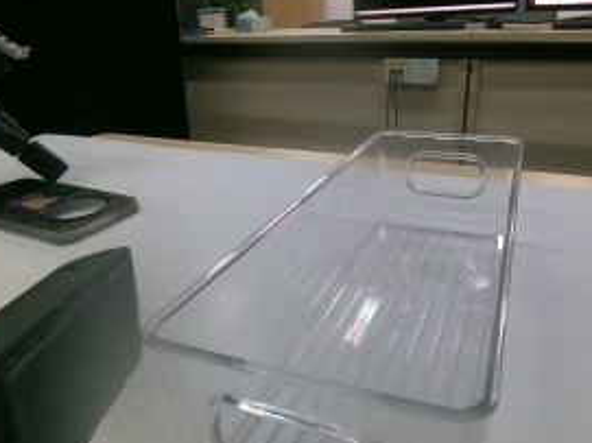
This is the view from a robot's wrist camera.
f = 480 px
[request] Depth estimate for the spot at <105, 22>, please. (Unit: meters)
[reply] Roughly 1.479 m
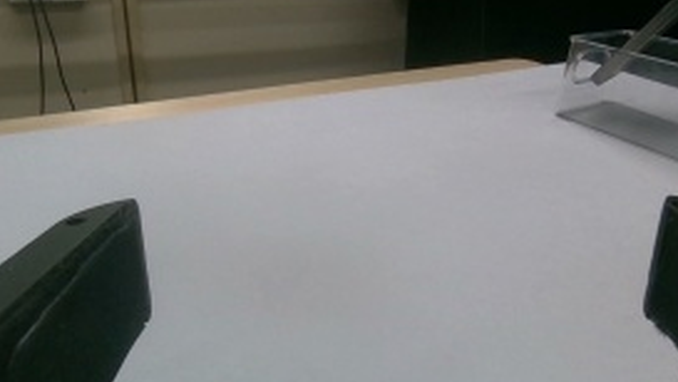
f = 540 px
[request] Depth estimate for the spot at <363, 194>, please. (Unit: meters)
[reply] Roughly 0.344 m
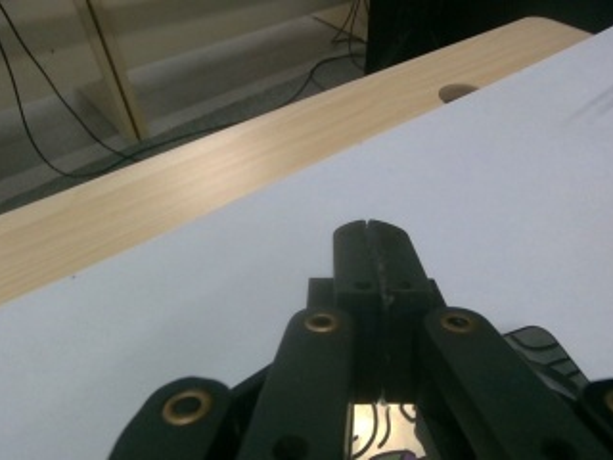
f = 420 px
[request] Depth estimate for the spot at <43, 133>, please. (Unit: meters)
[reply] Roughly 1.501 m
